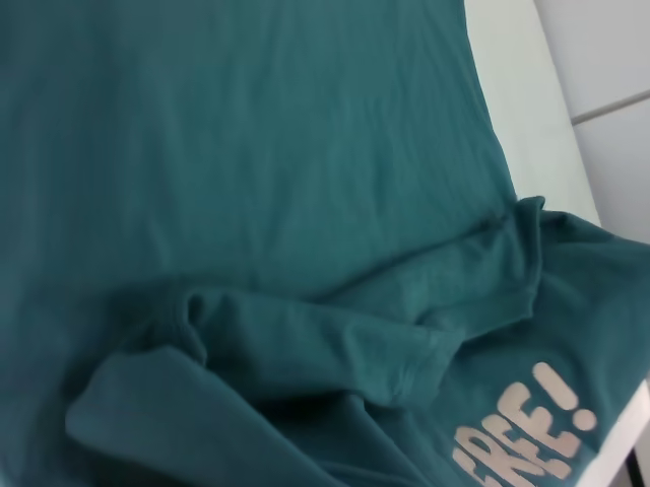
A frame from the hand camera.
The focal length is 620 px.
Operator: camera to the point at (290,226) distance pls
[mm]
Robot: about 359 mm
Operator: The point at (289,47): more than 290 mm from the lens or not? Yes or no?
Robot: yes
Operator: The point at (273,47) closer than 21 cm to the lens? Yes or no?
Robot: no
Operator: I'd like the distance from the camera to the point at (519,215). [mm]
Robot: about 565 mm
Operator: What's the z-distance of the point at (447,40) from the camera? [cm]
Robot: about 57.3 cm
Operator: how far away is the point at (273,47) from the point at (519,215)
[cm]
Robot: about 29.2 cm
